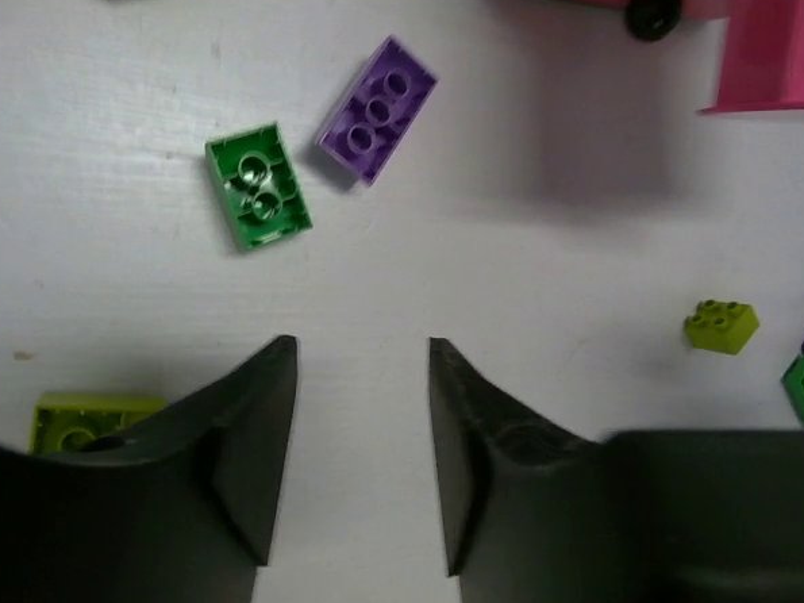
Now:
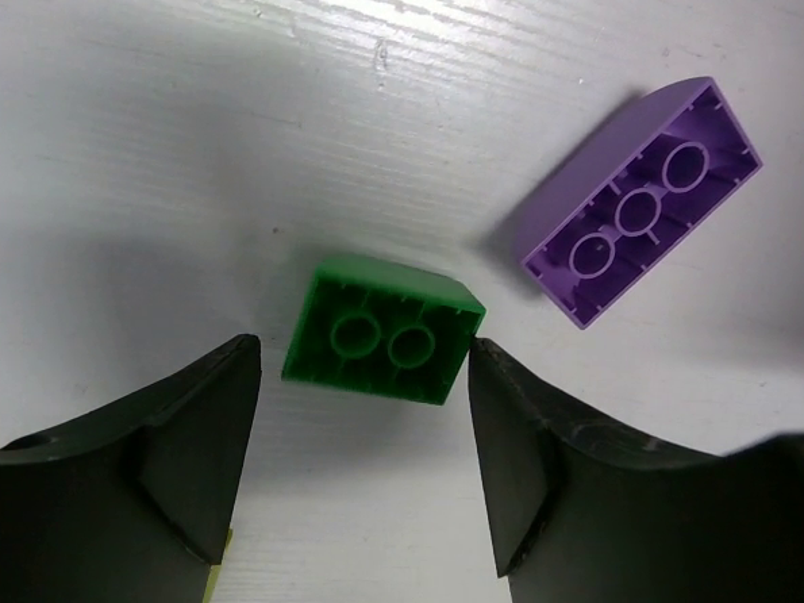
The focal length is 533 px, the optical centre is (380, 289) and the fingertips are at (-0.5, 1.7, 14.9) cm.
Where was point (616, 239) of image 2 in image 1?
[372, 129]
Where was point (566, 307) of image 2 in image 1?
[357, 173]
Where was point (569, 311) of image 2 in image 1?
[359, 175]
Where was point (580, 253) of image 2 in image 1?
[353, 138]
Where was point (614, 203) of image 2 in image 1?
[362, 109]
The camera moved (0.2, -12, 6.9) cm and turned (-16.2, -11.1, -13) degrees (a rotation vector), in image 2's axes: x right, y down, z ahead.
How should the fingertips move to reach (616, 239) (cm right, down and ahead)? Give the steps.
In image 1: (372, 129)
Lens distortion: small
Without the rotation = (372, 129) rotated by (16.2, 11.1, 13) degrees = (544, -46)
Parallax in y = -46 - 239 = -285 px
Pixels from centre = -46 - 289 = -335 px
Depth = (focal length * move down - pixels from centre * move ahead) / parallax = (533 * (-12) - (-335) * 6.9) / (-285) = (-6396 - (-2311.5)) / (-285) = -4084.5 / (-285) = 14.3 cm
Right of the camera = (x - centre x) * depth / focal length = (616 - 380) * 14.3 / 533 = 6.3 cm
Down from the camera = (y - centre y) * depth / focal length = (239 - 289) * 14.3 / 533 = -1.3 cm
Offset = (right, down, depth) - fingertips = (6.3, -1.3, 14.3) - (-0.5, 1.7, 14.9) = (6.8, -3.0, -0.6) cm
Between the fingers? no
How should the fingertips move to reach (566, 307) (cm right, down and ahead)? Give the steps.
In image 1: (357, 173)
Lens distortion: small
Without the rotation = (357, 173) rotated by (16.2, 11.1, 13) degrees = (513, 7)
Parallax in y = 7 - 307 = -300 px
Pixels from centre = 7 - 289 = -282 px
Depth = (focal length * move down - pixels from centre * move ahead) / parallax = (533 * (-12) - (-282) * 6.9) / (-300) = (-6396 - (-1945.8)) / (-300) = -4450.2 / (-300) = 14.8 cm
Right of the camera = (x - centre x) * depth / focal length = (566 - 380) * 14.8 / 533 = 5.2 cm
Down from the camera = (y - centre y) * depth / focal length = (307 - 289) * 14.8 / 533 = 0.5 cm
Offset = (right, down, depth) - fingertips = (5.2, 0.5, 14.8) - (-0.5, 1.7, 14.9) = (5.7, -1.2, -0.1) cm
Between the fingers? no
